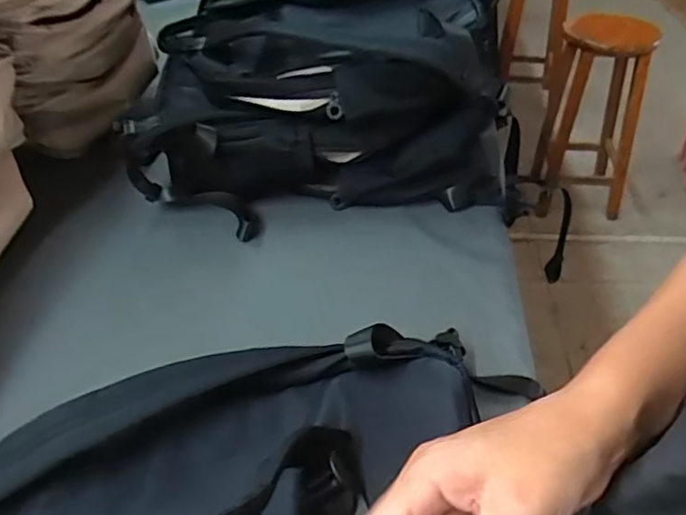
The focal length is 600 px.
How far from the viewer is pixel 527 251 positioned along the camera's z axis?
6.224ft

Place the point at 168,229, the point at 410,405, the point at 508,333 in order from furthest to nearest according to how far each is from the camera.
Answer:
the point at 168,229, the point at 508,333, the point at 410,405

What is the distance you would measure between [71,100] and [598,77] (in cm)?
185.0

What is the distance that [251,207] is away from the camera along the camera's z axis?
0.76m

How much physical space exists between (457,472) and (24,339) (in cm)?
51.5

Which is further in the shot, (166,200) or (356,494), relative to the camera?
(166,200)

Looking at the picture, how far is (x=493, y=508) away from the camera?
0.22 metres

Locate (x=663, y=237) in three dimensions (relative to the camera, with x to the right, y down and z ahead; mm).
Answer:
(1130, -72, 2055)

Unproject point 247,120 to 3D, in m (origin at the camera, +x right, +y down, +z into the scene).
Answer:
(-0.110, -0.160, 0.714)

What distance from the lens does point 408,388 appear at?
1.361ft

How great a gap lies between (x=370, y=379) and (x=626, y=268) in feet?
5.66

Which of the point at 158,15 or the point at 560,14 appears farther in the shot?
the point at 560,14

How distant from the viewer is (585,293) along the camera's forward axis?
6.034 ft

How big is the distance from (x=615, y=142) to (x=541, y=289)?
71.2 cm

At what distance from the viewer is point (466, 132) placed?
2.304 feet

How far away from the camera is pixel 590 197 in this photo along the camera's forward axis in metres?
2.11

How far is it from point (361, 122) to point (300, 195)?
135mm

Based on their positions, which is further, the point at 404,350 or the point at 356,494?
the point at 404,350

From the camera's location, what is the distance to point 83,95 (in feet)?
2.80

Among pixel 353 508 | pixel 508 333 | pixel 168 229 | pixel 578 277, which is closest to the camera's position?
pixel 353 508

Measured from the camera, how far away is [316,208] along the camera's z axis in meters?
0.75

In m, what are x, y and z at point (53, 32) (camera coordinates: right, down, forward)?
(-0.362, -0.281, 0.784)

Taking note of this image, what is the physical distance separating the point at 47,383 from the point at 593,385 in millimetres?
501
